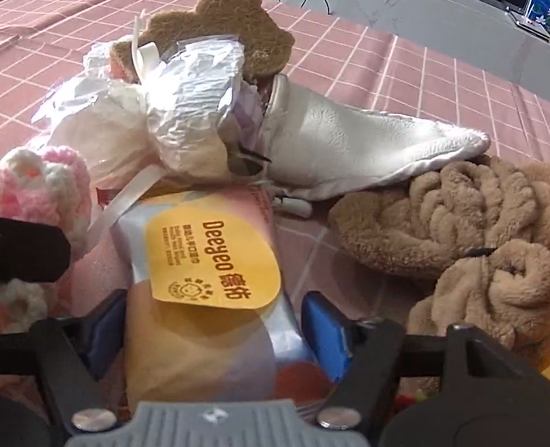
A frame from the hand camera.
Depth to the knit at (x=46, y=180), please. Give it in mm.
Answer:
126 mm or so.
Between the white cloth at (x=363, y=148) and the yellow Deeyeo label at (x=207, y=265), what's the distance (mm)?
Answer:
Close to 129 mm.
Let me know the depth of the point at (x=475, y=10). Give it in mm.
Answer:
I'd say 1123 mm.
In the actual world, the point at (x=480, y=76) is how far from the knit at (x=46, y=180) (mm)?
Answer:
Roughly 451 mm.
